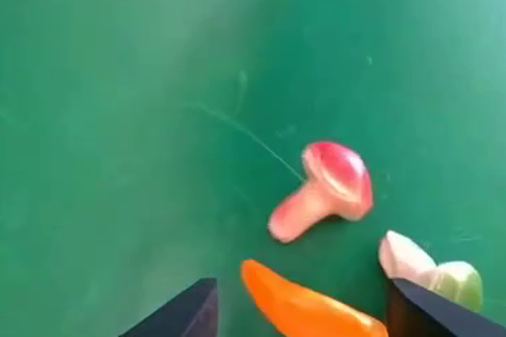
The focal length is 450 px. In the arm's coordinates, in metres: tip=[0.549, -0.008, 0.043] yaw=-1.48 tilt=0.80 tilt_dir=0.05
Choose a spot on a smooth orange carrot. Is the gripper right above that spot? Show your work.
Smooth orange carrot: pixel (315, 318)
Where the gripper would land: (300, 333)
Gap right in the picture ≈ 0.005 m
Gap up in the picture ≈ 0.004 m
Picture right, in the arm's axes = (cos(yaw), sin(yaw)) = (cos(-1.48), sin(-1.48)) = (0.091, -0.996)
Picture up, in the arm's axes = (-sin(yaw), cos(yaw)) = (0.996, 0.091)
Move = gap right * picture right + gap up * picture up = 0.005 * (0.091, -0.996) + 0.004 * (0.996, 0.091) = (0.004, -0.005) m
Goal = tip + move = (0.549, -0.008) + (0.004, -0.005) = (0.553, -0.013) m
Distance to move = sqrt(0.004^2 + (-0.005)^2) = 0.006 m
Lined up (within 0.02 m)? 0.006 < 0.02, so yes
